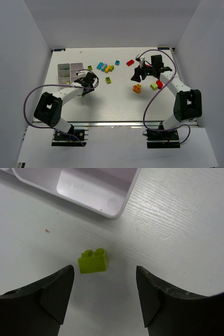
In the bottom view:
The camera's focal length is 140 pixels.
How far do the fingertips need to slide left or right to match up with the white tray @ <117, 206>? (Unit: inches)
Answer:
0.6 in right
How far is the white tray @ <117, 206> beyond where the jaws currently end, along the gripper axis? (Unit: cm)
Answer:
7.4 cm
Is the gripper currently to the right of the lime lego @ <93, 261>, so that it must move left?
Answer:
yes
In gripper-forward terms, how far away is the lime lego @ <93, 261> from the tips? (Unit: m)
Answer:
0.014 m
